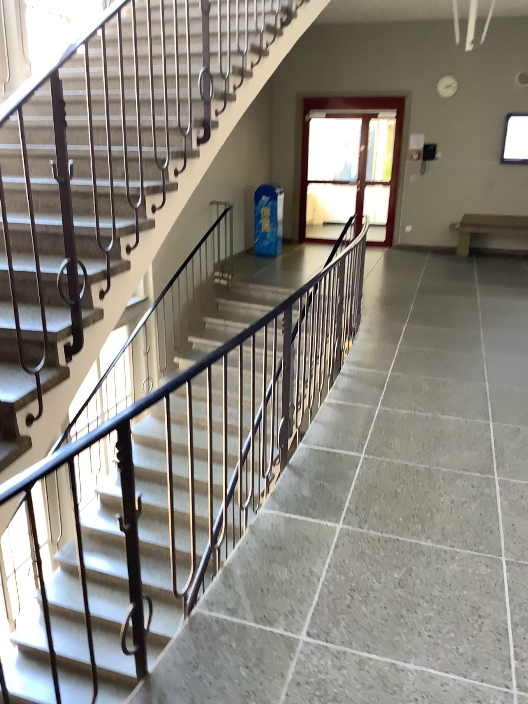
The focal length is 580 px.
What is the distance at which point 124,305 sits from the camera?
276 cm

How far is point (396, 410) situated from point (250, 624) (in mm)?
2058

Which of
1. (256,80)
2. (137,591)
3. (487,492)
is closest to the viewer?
(137,591)

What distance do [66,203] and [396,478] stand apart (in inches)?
80.9

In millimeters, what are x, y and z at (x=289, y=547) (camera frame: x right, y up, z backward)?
(110, -864, -2490)

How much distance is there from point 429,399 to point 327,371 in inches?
31.2

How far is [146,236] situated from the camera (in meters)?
2.94

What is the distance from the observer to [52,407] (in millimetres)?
2246

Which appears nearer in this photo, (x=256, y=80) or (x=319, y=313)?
(x=319, y=313)

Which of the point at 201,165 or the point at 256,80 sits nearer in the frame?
the point at 201,165

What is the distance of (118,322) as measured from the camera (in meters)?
2.72

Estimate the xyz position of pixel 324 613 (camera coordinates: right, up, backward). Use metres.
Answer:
(0.22, -0.98, -2.13)

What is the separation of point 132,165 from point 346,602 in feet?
7.66

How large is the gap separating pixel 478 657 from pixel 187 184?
261cm

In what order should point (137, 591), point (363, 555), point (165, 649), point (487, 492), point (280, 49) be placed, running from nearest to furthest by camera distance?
point (137, 591) → point (165, 649) → point (363, 555) → point (487, 492) → point (280, 49)

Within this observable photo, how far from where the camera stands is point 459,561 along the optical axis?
241 centimetres

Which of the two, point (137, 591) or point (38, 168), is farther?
point (38, 168)

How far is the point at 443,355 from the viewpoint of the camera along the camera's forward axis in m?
4.89

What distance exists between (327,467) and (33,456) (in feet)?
5.10

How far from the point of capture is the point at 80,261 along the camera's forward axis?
8.23 feet

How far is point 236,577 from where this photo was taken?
7.59 ft

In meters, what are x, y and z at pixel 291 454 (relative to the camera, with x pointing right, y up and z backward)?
(0.16, -0.61, -3.25)

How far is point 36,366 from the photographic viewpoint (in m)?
2.06
